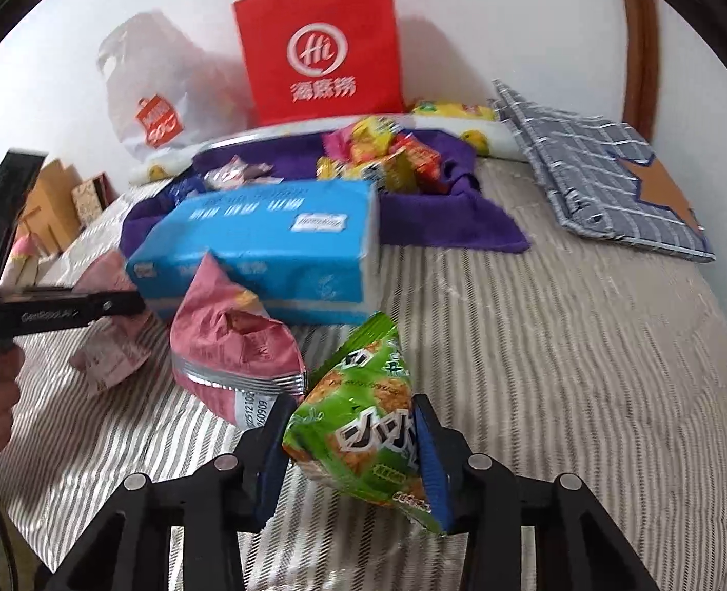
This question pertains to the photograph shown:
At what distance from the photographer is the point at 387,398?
9.9cm

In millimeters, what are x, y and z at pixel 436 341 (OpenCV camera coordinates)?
(41, 25, 172)

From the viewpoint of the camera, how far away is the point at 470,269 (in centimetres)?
21.5

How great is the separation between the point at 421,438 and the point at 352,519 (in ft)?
0.175

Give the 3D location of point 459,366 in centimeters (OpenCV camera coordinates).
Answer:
(5.1, 3.7, 15.8)

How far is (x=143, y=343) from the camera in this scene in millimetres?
182

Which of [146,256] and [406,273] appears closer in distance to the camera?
[146,256]

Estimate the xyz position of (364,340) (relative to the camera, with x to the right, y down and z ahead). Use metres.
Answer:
(0.000, 0.018, 0.125)

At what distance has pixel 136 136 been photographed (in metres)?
0.411

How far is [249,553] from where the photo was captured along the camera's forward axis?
0.095 metres

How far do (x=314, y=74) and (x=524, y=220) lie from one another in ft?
1.139

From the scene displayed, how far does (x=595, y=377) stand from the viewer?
14.2 centimetres

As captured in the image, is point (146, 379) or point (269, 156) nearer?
point (146, 379)

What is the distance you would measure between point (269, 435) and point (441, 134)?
1.240 ft

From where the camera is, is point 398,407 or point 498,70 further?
point 498,70

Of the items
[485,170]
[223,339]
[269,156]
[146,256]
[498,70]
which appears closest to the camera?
[223,339]

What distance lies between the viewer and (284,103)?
41.1 centimetres

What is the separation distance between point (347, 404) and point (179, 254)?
0.131 m

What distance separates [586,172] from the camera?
0.272 m

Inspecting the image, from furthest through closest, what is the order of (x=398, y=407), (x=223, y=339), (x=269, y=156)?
(x=269, y=156), (x=223, y=339), (x=398, y=407)

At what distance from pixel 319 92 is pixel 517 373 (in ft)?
1.446

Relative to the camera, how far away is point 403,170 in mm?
229

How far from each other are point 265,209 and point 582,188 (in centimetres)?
27.9
